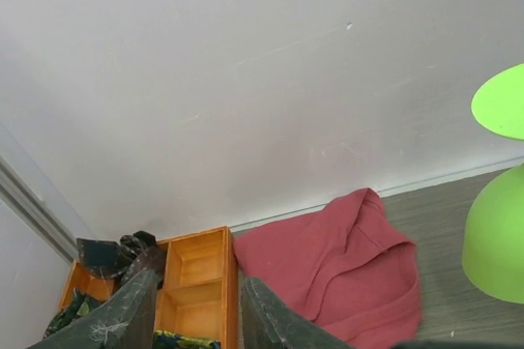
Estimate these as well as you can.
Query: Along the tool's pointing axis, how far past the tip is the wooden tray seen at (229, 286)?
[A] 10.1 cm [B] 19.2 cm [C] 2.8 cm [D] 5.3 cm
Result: B
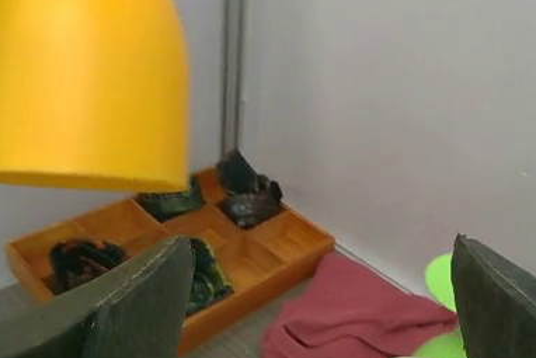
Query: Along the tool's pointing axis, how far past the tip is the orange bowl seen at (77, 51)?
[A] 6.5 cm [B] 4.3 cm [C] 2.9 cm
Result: A
